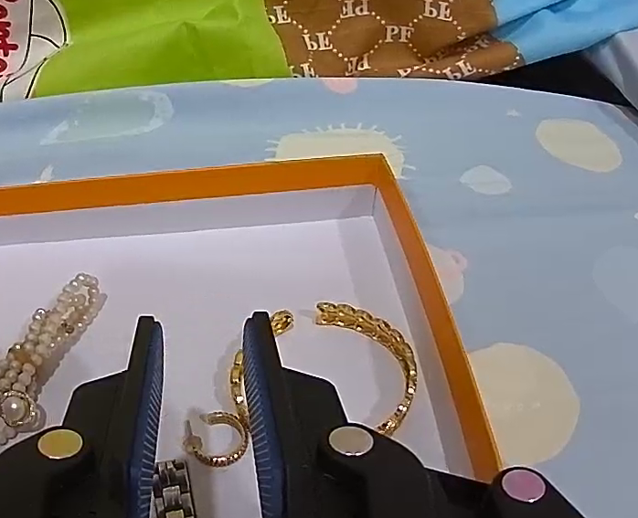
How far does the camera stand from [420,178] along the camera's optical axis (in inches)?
10.15

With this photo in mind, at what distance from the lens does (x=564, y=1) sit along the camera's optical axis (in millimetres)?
318

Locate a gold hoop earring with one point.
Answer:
(222, 437)

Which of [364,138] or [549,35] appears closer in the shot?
[364,138]

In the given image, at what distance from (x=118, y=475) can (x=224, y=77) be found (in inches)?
10.38

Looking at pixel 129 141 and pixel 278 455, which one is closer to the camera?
pixel 278 455

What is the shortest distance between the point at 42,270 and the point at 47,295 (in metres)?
0.014

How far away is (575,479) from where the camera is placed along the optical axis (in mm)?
157

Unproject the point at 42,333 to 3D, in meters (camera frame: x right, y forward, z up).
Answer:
(-0.092, 0.174, -0.027)

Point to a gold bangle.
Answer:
(382, 359)

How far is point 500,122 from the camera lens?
29.4cm

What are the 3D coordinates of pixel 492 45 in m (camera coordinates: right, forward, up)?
(0.110, 0.318, 0.125)

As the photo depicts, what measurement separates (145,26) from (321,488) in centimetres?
29.6

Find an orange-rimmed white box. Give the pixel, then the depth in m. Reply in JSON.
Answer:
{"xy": [144, 181], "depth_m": 0.210}

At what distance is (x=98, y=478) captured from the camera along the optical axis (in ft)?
0.240

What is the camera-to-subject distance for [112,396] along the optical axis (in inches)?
3.56

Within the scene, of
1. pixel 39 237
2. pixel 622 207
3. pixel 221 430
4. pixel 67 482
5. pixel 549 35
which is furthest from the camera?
pixel 549 35

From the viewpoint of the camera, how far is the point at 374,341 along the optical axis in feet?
0.633

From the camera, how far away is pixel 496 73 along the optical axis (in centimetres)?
32.2

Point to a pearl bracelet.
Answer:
[39, 359]

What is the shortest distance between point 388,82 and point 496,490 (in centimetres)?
27.3
